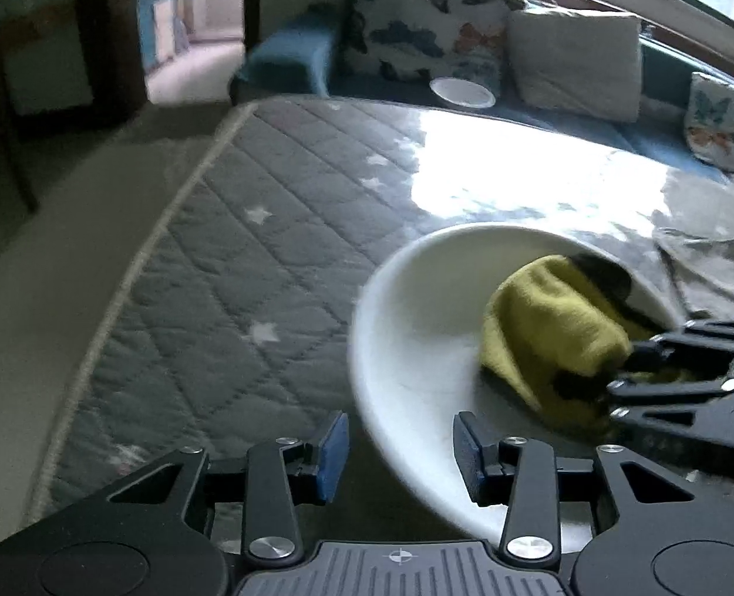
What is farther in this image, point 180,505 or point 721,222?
point 721,222

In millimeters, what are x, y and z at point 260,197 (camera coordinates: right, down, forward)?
(-94, -88, 371)

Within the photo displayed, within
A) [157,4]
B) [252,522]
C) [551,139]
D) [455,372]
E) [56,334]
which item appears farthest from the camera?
[157,4]

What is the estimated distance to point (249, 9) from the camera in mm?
1544

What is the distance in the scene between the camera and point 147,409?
22.9 centimetres

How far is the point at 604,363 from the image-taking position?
0.210m

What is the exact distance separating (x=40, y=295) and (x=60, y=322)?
175 mm

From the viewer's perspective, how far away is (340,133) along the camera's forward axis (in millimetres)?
461

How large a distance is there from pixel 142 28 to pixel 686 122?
3066 mm

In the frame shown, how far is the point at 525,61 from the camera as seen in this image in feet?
4.568

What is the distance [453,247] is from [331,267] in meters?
0.089

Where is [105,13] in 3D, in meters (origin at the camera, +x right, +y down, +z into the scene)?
(-1.241, -1.324, 1.441)

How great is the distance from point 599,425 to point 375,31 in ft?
5.051

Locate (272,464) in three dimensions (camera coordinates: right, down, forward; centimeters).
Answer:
(-2.1, 3.5, 8.8)

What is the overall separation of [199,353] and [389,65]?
145.6 cm

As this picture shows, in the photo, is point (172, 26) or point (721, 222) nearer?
point (721, 222)

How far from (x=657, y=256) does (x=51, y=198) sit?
1.984m

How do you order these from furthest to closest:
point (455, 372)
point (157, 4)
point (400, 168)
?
point (157, 4) > point (400, 168) > point (455, 372)

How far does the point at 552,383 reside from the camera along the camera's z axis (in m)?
0.230

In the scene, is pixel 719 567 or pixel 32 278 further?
pixel 32 278

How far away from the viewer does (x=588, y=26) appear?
126.6 cm

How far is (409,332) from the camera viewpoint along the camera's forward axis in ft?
0.862

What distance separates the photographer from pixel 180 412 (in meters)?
0.230
